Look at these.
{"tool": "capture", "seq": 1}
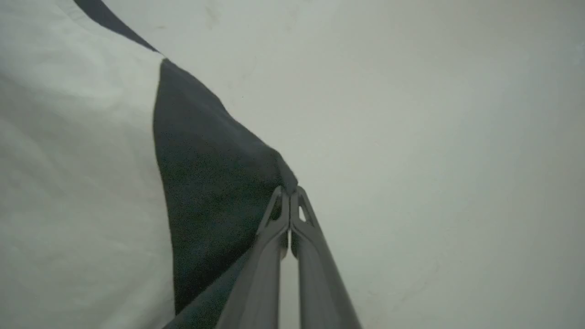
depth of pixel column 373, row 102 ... 261 mm
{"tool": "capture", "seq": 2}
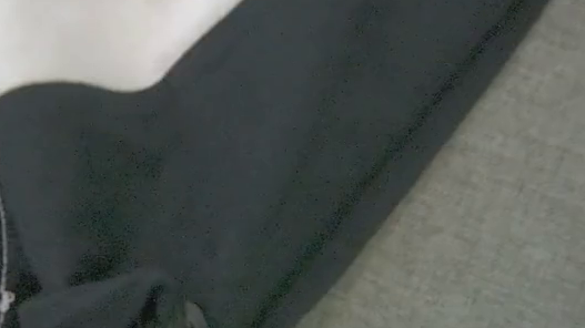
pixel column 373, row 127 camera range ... 130 mm
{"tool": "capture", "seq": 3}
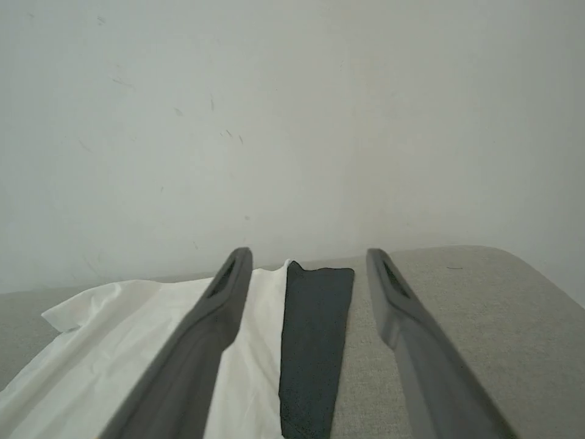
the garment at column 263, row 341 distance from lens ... 324 mm
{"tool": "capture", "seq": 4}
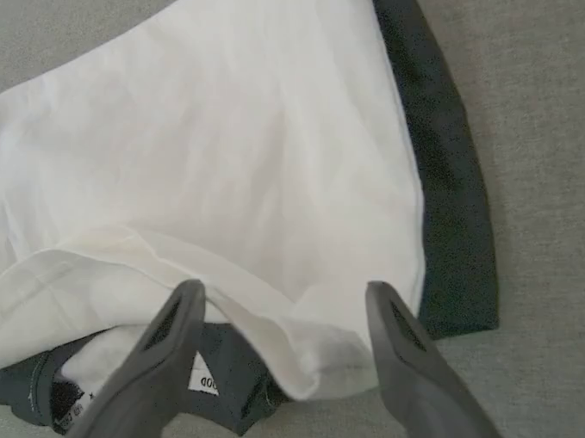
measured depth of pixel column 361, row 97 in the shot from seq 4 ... 155 mm
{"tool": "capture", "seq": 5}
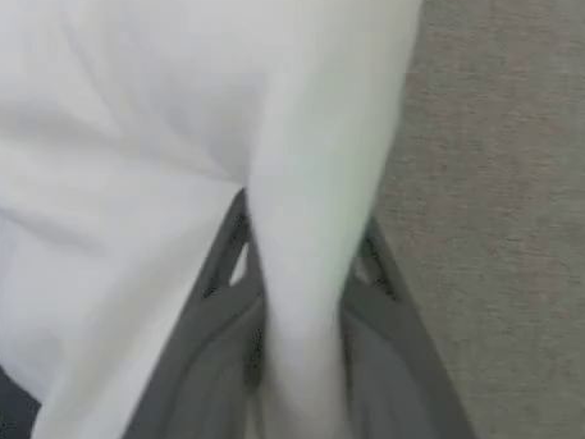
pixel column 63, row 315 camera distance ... 131 mm
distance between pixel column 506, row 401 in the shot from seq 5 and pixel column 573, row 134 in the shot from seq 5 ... 93 mm
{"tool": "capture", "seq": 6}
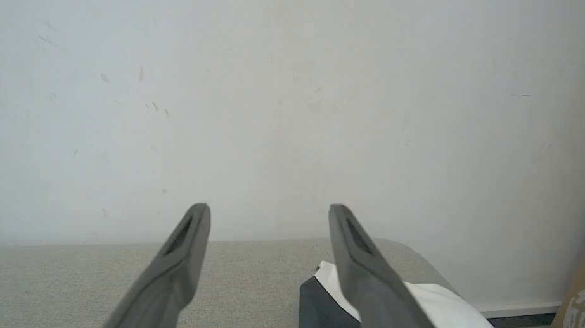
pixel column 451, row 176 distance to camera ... 644 mm
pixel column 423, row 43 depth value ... 555 mm
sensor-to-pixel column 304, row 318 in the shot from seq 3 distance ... 345 mm
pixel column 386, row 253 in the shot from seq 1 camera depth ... 216 mm
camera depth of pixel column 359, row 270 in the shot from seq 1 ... 204 mm
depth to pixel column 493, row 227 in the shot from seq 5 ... 209 mm
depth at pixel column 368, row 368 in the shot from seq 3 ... 273 mm
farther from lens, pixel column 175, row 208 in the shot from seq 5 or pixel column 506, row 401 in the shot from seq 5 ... Pixel column 506, row 401 in the shot from seq 5
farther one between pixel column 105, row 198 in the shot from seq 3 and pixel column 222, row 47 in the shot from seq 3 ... Pixel column 105, row 198 in the shot from seq 3
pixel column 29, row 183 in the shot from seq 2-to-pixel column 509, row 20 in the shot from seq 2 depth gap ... 29 mm
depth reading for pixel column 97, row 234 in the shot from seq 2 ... 114 mm
